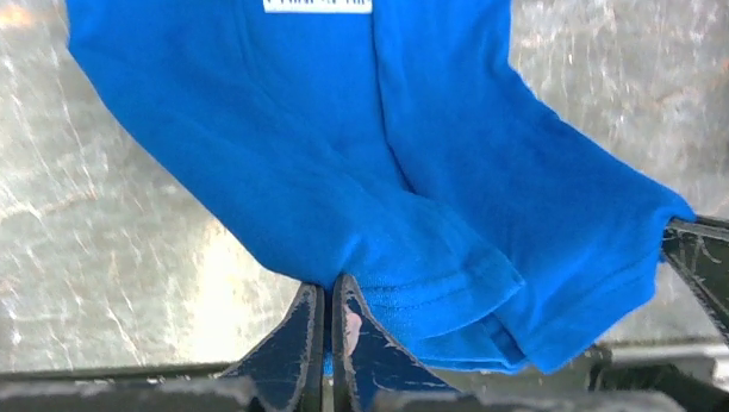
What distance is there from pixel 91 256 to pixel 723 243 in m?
0.28

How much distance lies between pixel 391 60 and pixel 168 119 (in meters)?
0.14

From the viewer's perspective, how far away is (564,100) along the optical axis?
1.288 ft

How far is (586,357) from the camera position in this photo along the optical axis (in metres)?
0.46

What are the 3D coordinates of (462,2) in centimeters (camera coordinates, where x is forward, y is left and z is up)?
(32.6, -6.0, 12.5)

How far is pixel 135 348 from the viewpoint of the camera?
262 millimetres

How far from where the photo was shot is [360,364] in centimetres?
8.4

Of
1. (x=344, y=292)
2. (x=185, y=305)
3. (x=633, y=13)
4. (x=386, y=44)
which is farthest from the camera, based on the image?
(x=633, y=13)

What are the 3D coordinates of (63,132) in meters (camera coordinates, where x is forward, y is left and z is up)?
(0.232, 0.140, 0.034)

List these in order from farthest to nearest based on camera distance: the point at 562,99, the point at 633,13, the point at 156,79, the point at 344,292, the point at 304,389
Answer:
the point at 633,13 > the point at 562,99 > the point at 156,79 > the point at 344,292 > the point at 304,389

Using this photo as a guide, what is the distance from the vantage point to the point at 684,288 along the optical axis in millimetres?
521

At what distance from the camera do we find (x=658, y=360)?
1.663ft

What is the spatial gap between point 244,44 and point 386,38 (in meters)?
0.08

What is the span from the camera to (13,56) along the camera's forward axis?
0.716ft

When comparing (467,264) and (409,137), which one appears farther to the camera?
(409,137)

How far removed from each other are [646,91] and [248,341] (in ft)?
1.23

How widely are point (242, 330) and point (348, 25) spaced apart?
184 millimetres

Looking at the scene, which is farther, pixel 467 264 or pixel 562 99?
pixel 562 99

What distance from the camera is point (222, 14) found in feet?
0.83

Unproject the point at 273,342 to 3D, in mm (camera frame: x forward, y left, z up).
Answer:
(95, 17, -26)

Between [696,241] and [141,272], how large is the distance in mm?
257

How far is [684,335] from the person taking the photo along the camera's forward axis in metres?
0.54

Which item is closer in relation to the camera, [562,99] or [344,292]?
[344,292]
